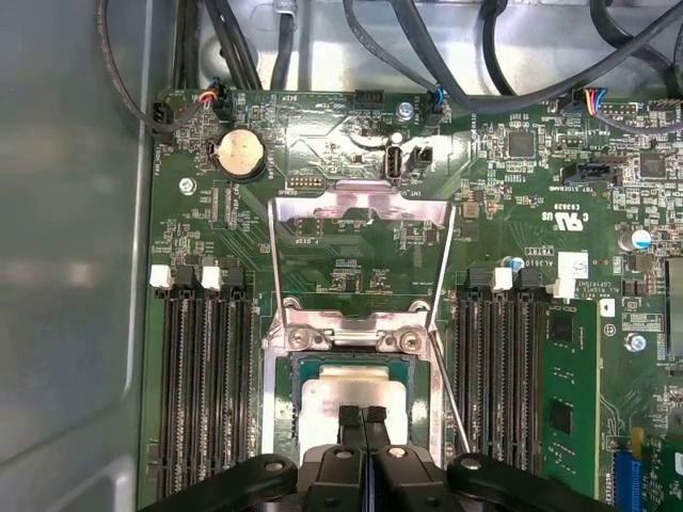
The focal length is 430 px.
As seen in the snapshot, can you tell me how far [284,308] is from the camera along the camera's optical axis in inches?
7.05

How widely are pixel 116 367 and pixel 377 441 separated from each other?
106 millimetres

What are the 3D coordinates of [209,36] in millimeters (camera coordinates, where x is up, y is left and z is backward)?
(109, 63, -205)

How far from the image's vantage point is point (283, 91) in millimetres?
188

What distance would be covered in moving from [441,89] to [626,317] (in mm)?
125

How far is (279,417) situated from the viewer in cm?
17.8

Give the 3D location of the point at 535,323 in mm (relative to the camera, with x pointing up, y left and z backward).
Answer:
(-26, -82, -175)

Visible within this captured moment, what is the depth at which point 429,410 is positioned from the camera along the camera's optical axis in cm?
17.7

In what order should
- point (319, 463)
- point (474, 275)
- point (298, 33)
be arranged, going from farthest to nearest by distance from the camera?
point (298, 33) → point (474, 275) → point (319, 463)

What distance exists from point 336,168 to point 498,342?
0.335ft

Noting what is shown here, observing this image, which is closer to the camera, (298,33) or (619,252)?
(619,252)

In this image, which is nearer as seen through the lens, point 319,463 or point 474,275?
point 319,463

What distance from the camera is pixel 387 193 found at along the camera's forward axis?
176 millimetres

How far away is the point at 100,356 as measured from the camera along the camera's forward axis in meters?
0.155

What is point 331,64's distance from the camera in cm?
20.3

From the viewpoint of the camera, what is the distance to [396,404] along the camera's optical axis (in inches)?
6.70

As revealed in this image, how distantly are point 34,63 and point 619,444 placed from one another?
0.252 meters

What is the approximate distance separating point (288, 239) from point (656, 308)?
0.531ft

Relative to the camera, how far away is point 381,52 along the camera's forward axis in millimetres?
141

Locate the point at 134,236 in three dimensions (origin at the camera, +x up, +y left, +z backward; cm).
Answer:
(1.0, 8.6, -17.7)

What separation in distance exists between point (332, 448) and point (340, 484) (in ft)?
0.081

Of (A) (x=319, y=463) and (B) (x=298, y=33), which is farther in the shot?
(B) (x=298, y=33)

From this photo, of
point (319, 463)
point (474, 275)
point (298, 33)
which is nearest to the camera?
point (319, 463)
